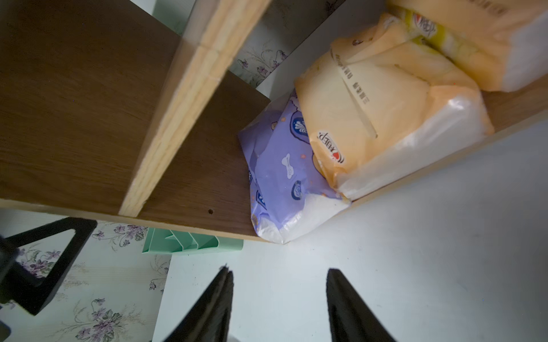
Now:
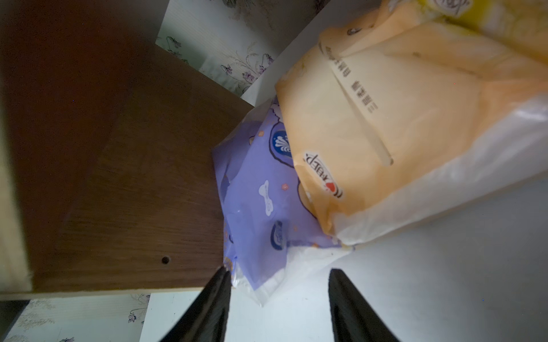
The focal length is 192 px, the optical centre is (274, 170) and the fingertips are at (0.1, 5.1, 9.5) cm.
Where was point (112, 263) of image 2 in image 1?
[178, 208]
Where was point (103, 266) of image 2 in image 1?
[173, 209]
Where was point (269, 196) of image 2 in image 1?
[290, 164]
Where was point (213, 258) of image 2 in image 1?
[242, 215]
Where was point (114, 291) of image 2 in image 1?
[181, 226]
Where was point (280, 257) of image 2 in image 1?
[299, 203]
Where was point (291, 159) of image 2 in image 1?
[307, 137]
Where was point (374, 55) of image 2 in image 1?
[369, 65]
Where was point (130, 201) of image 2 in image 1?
[184, 168]
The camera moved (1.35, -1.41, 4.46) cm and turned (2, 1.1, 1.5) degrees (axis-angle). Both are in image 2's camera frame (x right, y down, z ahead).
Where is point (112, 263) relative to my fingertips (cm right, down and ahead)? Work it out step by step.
In image 1: (178, 208)
Lens distortion: small
Corrected for the turn = (178, 208) rotated by (-2, -1.1, -1.5) degrees = (174, 218)
Disparity in x = 174 - 112 = 62 px
Pixels from centre = 174 - 274 = -100 px
Depth = (focal length * move right - pixels from centre * move ahead) / disparity = (192 * 1.35 - (-100) * 4.46) / 62 = (259.2 - (-446)) / 62 = 705.2 / 62 = 11.4 cm
Right of the camera ~ -9.6 cm
Down from the camera ~ 5.2 cm
From the fingertips = (right, down, depth) - fingertips = (-9.6, 5.2, 11.4) - (0.1, 5.1, 9.5) = (-9.7, 0.1, 1.9) cm
Is that point where the fingertips would close? no
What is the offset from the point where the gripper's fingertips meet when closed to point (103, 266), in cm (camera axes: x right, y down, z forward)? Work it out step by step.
In image 1: (173, 209)
Lens distortion: small
Corrected for the turn = (173, 209) rotated by (-2, -1.1, -1.5) degrees = (169, 219)
Disparity in x = 169 - 103 = 66 px
Pixels from centre = 169 - 274 = -105 px
Depth = (focal length * move right - pixels from centre * move ahead) / disparity = (192 * 1.35 - (-105) * 4.46) / 66 = (259.2 - (-468.3)) / 66 = 727.5 / 66 = 11.0 cm
Right of the camera ~ -9.8 cm
Down from the camera ~ 5.1 cm
From the fingertips = (right, down, depth) - fingertips = (-9.8, 5.1, 11.0) - (0.1, 5.1, 9.5) = (-9.9, 0.0, 1.5) cm
Is that point where the fingertips would close? no
